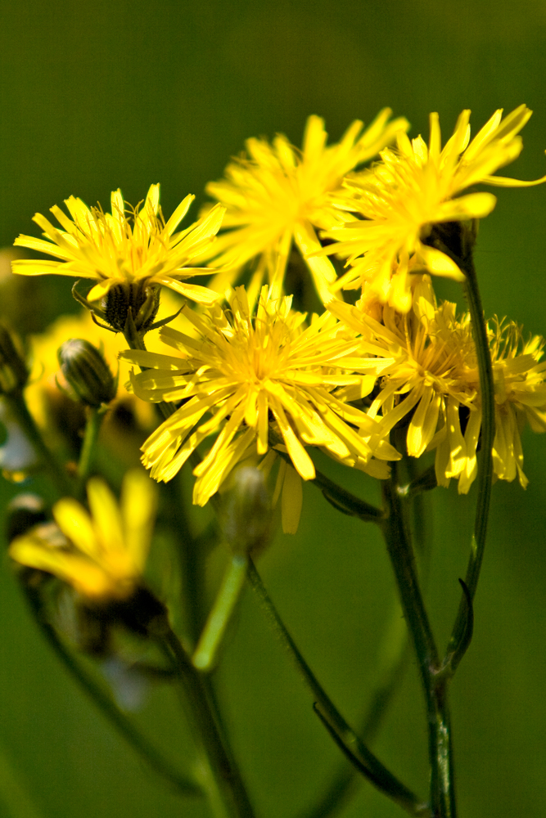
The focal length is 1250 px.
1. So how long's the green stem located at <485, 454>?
Approximately 37 millimetres
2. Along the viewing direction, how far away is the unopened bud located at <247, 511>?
Approximately 124 millimetres
